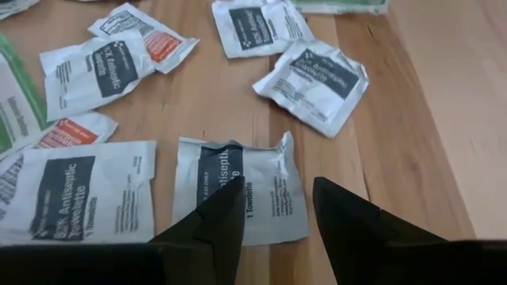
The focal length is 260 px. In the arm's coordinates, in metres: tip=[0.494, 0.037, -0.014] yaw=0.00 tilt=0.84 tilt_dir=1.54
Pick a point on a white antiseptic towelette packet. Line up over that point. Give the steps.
White antiseptic towelette packet: at (265, 194)
Spot straight below the gripper: (280, 188)
Error right in the image ~ -0.007 m
Error up in the image ~ -0.003 m
Image right, in the arm's axes = (cos(yaw), sin(yaw)) = (cos(0.00), sin(0.00)) = (1.000, 0.000)
Image up, in the arm's axes = (-sin(yaw), cos(yaw)) = (0.000, 1.000)
Move = error right * image right + error up * image up = -0.007 * (1.000, 0.000) + (-0.003) * (0.000, 1.000) = (-0.007, -0.003) m
Goal = tip + move = (0.494, 0.037) + (-0.007, -0.003) = (0.487, 0.034) m
Length of the move = sqrt((-0.007)**2 + (-0.003)**2) = 0.008 m
Lined up before the move (within 0.02 m)? 0.008 < 0.02, so yes
